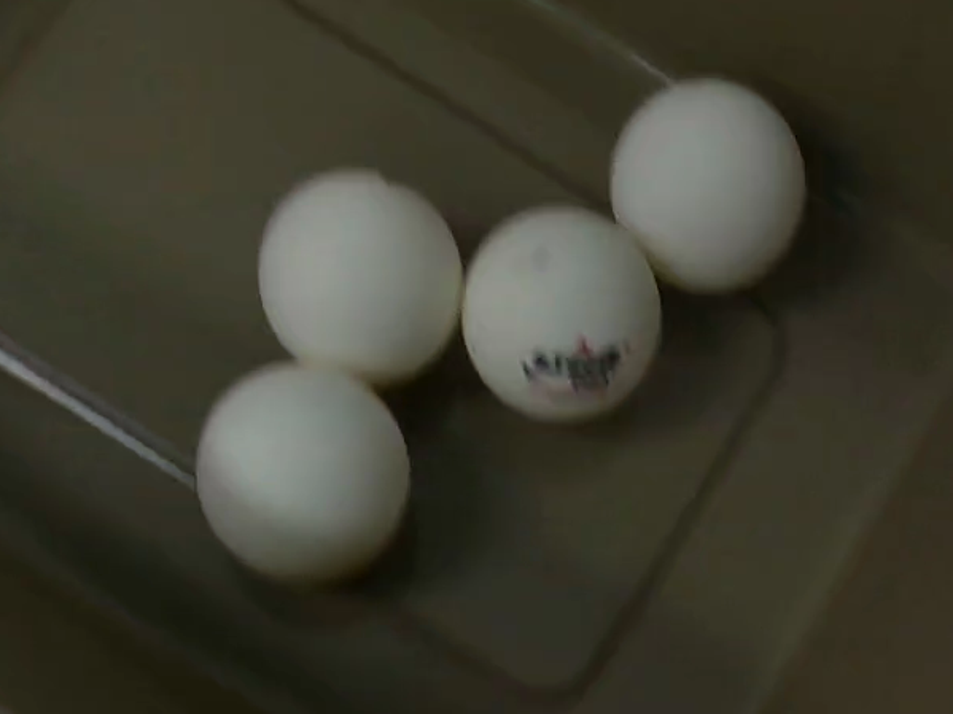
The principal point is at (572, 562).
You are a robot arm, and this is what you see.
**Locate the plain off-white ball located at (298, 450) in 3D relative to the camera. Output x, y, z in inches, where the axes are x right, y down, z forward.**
(-1.9, -0.8, 10.0)

